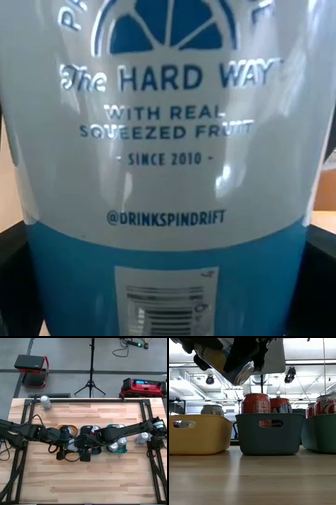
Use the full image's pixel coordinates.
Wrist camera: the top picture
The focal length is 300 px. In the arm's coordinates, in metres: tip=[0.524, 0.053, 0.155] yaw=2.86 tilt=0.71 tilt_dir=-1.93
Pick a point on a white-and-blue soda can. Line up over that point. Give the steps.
White-and-blue soda can: at (171, 158)
Spot straight below the gripper: (162, 218)
Error right in the picture ≈ -0.009 m (as if seen from straight overhead; perspective puts the point's pixel right of the landing spot)
Error up in the picture ≈ -0.003 m
Picture right, in the arm's axes = (cos(yaw), sin(yaw)) = (cos(2.86), sin(2.86)) = (-0.961, 0.278)
Picture up, in the arm's axes = (-sin(yaw), cos(yaw)) = (-0.278, -0.961)
Move = error right * picture right + error up * picture up = -0.009 * (-0.961, 0.278) + (-0.003) * (-0.278, -0.961) = (0.009, 0.000) m
Goal = tip + move = (0.524, 0.053) + (0.009, 0.000) = (0.533, 0.053) m
Distance to move = sqrt(0.009^2 + 0.000^2) = 0.009 m
Lined up before moving (within 0.02 m)? 0.009 < 0.02, so yes
